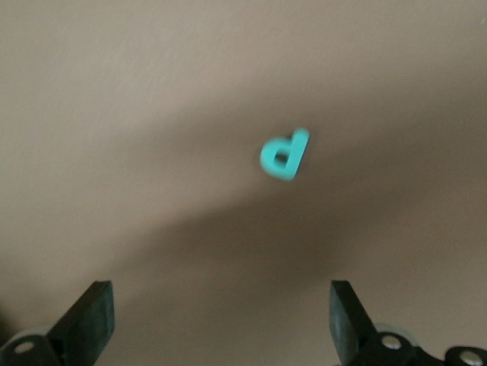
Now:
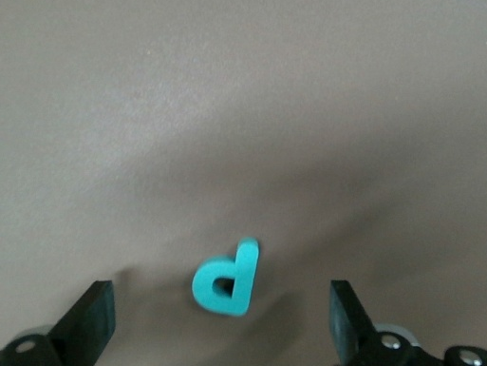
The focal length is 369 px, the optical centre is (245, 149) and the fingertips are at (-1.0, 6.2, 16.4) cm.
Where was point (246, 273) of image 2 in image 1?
[298, 150]
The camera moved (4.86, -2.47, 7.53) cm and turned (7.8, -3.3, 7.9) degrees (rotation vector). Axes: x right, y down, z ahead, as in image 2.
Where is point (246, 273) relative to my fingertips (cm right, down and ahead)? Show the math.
Match in image 1: (298, 150)
Lens distortion: small
With the camera's turn undone = (298, 150) rotated by (-7.8, 3.3, -7.9) degrees = (324, 192)
Parallax in y = 192 − 273 = -81 px
Pixels from centre = 192 − 149 = 43 px
Depth = (focal length × move down − pixels from centre × move ahead) ÷ parallax = (369 × (-2.47) − 43 × 7.53) ÷ (-81) = (-911.43 − 323.79) ÷ (-81) = -1235.22 ÷ (-81) = 15.2 cm
Right of the camera = (x − centre x) × depth ÷ focal length = (246 − 245) × 15.2 ÷ 369 = 0.0 cm
Down from the camera = (y − centre y) × depth ÷ focal length = (273 − 149) × 15.2 ÷ 369 = 5.1 cm
From the fingertips = (right, down, depth) − fingertips = (0.0, 5.1, 15.2) − (-1.0, 6.2, 16.4) = (1.0, -1.1, -1.2) cm
Between the fingers? maybe
